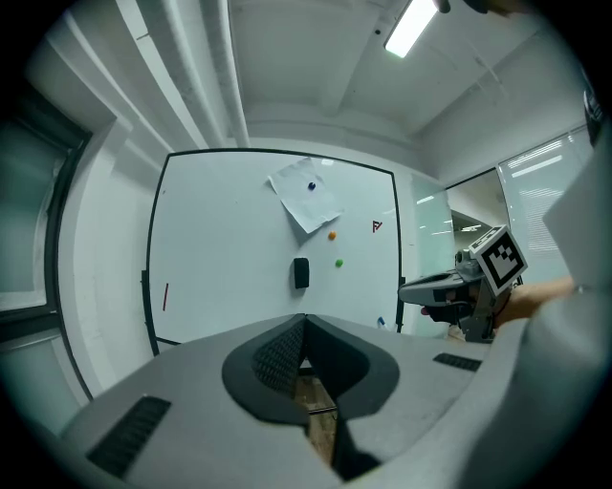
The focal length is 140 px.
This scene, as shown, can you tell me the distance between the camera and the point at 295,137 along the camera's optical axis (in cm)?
154.8

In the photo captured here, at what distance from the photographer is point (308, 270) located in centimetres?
53.5

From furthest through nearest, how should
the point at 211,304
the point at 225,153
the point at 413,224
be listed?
the point at 413,224, the point at 225,153, the point at 211,304

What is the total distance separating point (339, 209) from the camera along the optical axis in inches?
23.59

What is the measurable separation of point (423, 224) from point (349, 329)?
2168 millimetres

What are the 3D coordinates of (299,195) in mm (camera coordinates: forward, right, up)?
(589, -25, 208)

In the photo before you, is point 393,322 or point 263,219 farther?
point 393,322

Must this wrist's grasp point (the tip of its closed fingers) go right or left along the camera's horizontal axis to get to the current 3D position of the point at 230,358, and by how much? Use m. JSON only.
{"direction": "left", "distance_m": 0.041}

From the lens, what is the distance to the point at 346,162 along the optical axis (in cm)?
64.9

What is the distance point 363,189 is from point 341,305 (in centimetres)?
55.0

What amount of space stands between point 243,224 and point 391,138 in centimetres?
262.9

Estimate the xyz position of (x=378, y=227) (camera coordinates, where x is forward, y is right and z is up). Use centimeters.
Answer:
(64.8, 34.8, 8.1)

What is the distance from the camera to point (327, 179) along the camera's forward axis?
621 millimetres

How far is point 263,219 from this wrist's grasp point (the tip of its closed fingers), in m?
0.503

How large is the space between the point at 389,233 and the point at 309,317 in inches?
27.72

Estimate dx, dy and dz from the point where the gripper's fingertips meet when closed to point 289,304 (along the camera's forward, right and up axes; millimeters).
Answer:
(436, -73, -183)

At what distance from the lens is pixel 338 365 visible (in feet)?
0.223

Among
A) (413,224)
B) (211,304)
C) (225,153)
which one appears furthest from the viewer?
(413,224)

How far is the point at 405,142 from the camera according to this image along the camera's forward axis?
6.164 feet

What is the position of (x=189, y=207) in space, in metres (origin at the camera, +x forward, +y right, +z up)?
(0.502, -0.485, 0.155)

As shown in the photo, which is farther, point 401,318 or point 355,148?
point 355,148

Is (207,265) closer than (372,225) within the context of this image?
Yes

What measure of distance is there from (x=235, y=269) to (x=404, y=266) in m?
1.710

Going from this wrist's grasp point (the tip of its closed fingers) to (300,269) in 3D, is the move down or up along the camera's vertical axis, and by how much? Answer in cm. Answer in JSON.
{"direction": "down", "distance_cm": 4.1}

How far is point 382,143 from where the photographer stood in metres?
1.761

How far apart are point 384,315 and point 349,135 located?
7.117 ft

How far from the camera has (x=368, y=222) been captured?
2.102ft
